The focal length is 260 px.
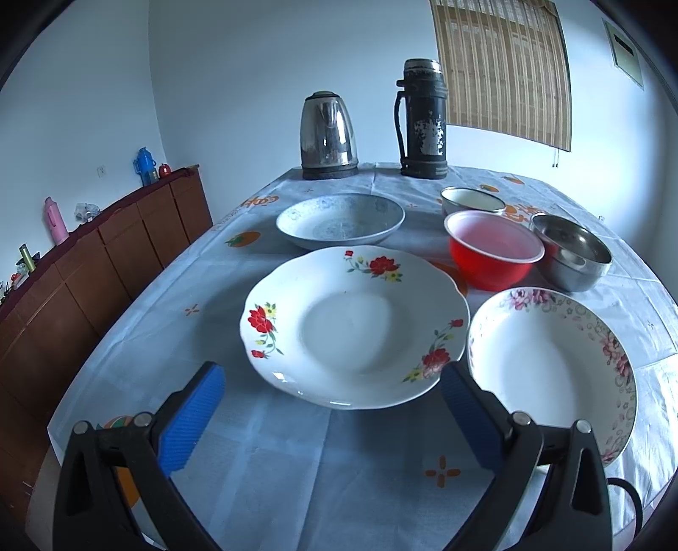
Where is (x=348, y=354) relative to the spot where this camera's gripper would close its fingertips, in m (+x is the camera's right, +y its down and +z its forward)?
(0.013, 0.013, 0.061)

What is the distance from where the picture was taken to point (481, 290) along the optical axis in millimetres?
237

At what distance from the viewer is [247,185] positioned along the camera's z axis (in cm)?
210.8

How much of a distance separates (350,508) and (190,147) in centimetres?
271.4

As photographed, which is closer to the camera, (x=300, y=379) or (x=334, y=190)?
(x=300, y=379)

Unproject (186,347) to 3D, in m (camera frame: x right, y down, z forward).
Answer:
(-0.137, 0.054, 0.213)

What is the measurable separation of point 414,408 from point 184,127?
2725mm

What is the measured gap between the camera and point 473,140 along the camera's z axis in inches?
58.20

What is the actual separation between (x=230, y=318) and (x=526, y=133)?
2.27 meters

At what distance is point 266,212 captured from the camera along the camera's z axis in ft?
1.56

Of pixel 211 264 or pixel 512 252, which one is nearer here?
pixel 512 252

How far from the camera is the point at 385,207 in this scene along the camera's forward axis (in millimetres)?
371

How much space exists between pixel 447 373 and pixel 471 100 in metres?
2.10

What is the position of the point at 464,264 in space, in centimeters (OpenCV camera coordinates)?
(13.1, -2.5, 23.2)

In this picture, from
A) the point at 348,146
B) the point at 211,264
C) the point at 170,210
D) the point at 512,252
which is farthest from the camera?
the point at 170,210

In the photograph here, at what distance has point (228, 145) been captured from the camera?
1.89 m

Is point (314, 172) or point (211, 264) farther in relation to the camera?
point (314, 172)

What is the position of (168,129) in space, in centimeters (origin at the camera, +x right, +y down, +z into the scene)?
(-162.1, -159.7, 183.0)

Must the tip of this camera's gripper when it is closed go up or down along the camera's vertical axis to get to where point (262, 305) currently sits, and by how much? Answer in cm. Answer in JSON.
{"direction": "up", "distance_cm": 2.2}

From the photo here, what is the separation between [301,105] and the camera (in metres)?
1.58

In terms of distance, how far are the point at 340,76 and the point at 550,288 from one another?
1.93 metres

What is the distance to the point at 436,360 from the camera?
15.5 cm

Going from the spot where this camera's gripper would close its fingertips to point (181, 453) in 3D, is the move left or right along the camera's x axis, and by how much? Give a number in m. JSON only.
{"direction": "left", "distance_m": 0.049}

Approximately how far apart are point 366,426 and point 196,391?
0.363 ft

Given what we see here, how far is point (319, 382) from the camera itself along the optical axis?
0.17m

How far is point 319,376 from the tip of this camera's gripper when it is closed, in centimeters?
5.0

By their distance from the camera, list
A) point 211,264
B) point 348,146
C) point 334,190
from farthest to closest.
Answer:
point 348,146 → point 334,190 → point 211,264
